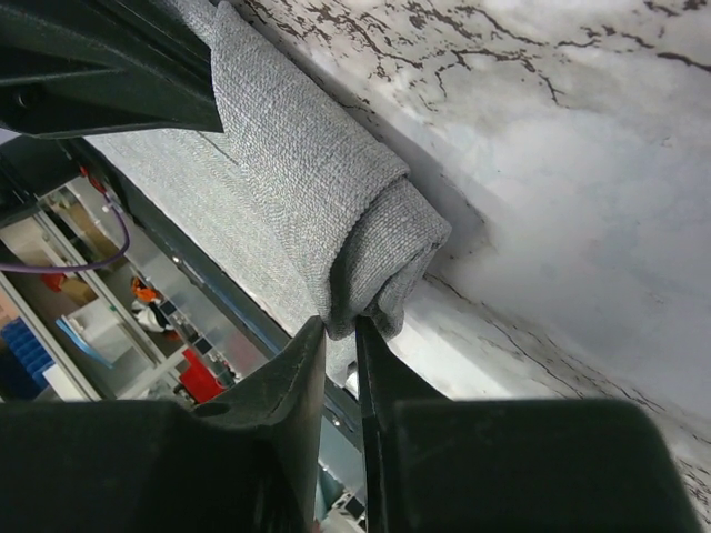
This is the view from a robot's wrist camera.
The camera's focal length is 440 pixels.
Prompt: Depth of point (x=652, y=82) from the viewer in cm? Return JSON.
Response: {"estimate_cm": 6.3}

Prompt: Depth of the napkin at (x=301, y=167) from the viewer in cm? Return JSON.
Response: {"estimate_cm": 10.7}

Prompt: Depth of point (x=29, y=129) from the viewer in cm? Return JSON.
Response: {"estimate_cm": 14.3}

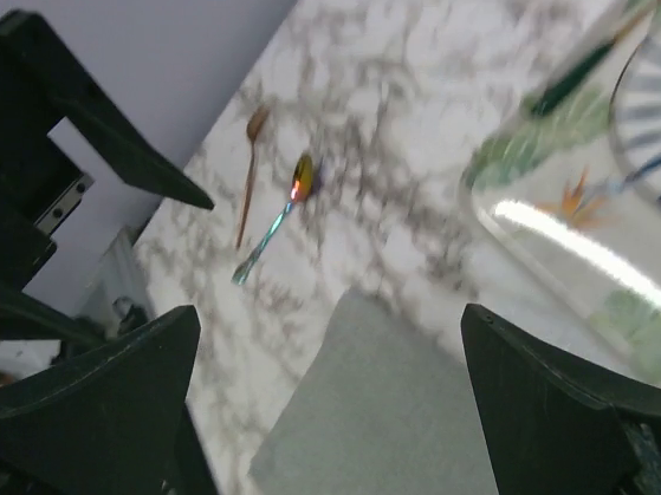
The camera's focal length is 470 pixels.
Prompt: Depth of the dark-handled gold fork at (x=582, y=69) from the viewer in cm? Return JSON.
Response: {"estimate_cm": 40.1}

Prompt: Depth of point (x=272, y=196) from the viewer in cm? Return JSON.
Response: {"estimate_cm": 63.9}

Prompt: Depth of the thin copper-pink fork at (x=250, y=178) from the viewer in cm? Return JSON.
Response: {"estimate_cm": 68.3}

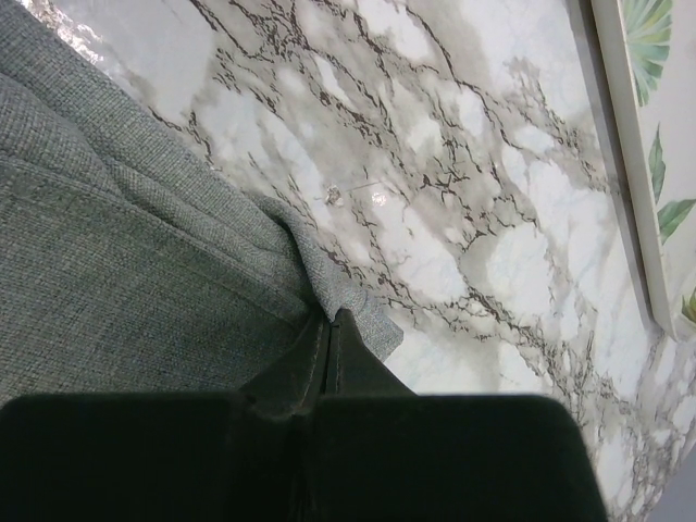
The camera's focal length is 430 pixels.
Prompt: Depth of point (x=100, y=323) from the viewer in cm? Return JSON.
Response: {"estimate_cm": 10.7}

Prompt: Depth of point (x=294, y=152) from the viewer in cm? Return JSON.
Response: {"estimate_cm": 14.2}

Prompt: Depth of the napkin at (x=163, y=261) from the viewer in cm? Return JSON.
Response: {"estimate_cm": 11.4}

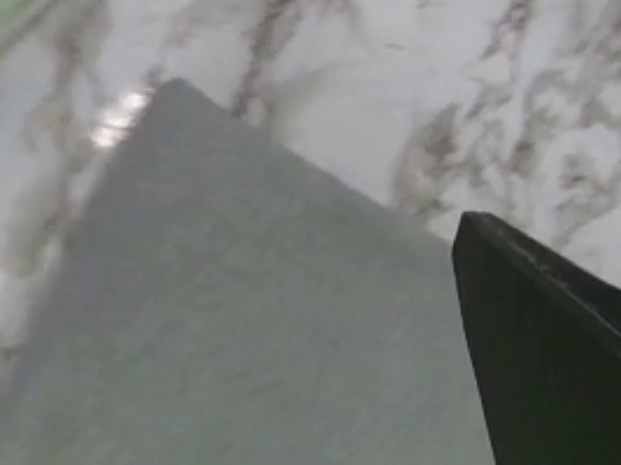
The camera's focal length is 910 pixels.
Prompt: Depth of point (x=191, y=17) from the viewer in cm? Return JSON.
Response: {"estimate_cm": 48.2}

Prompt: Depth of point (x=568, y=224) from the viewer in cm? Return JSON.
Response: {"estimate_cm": 55.2}

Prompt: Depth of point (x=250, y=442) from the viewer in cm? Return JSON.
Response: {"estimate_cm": 43.7}

